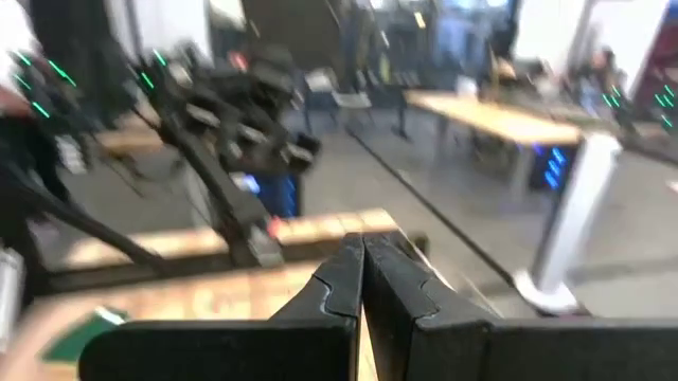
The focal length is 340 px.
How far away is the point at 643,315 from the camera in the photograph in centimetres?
178.3

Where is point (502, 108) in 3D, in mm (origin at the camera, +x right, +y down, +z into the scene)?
(1600, -766, 3327)

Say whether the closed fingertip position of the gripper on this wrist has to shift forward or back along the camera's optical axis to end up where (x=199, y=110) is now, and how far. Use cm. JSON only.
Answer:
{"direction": "forward", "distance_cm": 35.4}

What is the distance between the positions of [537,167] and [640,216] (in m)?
0.90

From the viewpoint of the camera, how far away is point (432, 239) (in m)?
2.43

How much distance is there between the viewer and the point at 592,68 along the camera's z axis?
3683 millimetres

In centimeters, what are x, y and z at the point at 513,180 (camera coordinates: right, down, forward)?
(146.5, -5.9, 286.4)

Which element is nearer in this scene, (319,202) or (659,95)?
(319,202)

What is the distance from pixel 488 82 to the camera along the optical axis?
3.73 meters

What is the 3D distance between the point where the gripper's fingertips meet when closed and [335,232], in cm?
76.4

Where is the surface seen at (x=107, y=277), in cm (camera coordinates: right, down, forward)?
(-45.5, 17.9, 67.6)

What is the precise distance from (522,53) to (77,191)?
15.802ft

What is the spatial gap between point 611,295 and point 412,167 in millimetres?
2183

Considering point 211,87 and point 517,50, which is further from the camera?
point 517,50

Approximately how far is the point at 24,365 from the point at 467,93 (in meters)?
4.42

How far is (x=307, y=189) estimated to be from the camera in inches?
124.59

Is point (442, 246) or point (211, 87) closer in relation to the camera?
point (211, 87)

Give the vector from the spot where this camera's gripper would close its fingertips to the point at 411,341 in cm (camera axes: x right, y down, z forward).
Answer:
(0.2, 0.8, -5.1)

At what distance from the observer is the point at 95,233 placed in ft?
2.01

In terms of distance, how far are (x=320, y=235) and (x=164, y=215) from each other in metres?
2.12

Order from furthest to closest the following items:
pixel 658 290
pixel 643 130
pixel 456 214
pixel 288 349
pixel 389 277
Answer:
pixel 643 130
pixel 456 214
pixel 658 290
pixel 389 277
pixel 288 349

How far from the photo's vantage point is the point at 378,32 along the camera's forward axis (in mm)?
4108

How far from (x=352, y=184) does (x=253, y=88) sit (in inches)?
112.04

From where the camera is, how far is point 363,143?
15.026ft

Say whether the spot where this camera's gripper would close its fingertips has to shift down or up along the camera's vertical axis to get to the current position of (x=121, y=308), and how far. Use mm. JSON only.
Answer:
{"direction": "down", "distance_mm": 202}

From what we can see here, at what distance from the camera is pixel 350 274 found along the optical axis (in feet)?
0.25

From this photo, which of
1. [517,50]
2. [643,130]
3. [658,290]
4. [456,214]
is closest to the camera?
[658,290]
